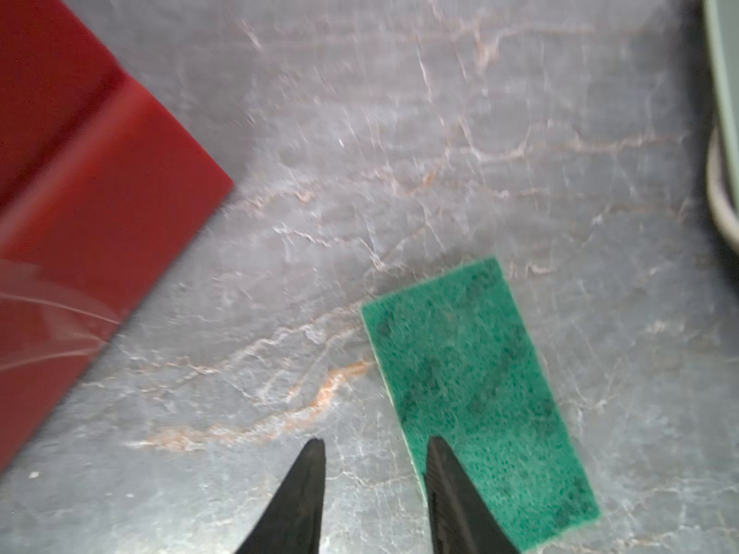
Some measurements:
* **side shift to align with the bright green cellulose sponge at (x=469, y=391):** right: 4 centimetres
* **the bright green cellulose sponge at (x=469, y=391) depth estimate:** 14 centimetres
